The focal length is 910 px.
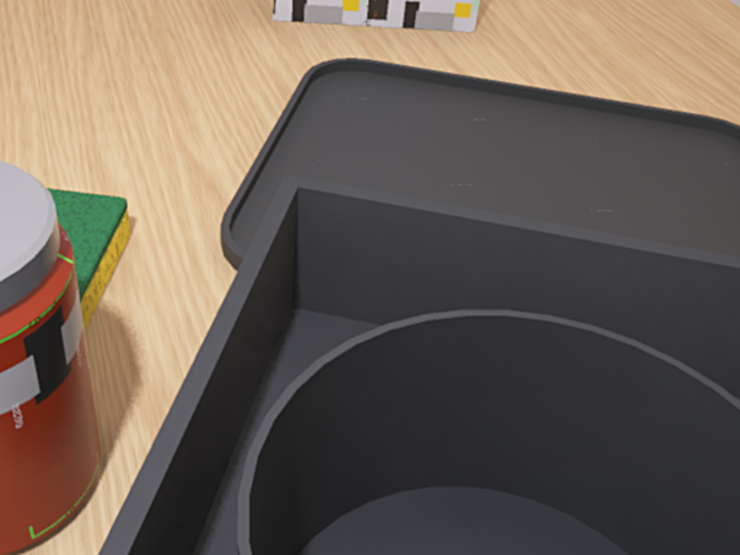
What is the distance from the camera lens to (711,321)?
41.1cm

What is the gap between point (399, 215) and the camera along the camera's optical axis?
40.7 centimetres

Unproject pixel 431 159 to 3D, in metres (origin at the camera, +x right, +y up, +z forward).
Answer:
(0.038, 0.074, 0.573)

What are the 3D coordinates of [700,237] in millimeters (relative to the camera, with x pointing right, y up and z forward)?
(189, 23, 533)

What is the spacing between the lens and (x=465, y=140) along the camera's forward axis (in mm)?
594

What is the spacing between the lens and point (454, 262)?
1.370 feet

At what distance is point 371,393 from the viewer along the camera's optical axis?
1.054ft

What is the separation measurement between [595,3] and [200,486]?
61.9 centimetres

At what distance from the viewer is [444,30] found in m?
0.728

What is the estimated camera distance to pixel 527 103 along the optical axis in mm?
640

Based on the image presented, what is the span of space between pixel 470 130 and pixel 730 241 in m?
0.174

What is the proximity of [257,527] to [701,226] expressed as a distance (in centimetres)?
36.5

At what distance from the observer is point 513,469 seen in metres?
0.365

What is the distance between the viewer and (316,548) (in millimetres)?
344

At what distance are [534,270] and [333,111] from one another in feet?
0.802

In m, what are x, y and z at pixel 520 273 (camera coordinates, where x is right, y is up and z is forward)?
(0.068, 0.002, 0.414)
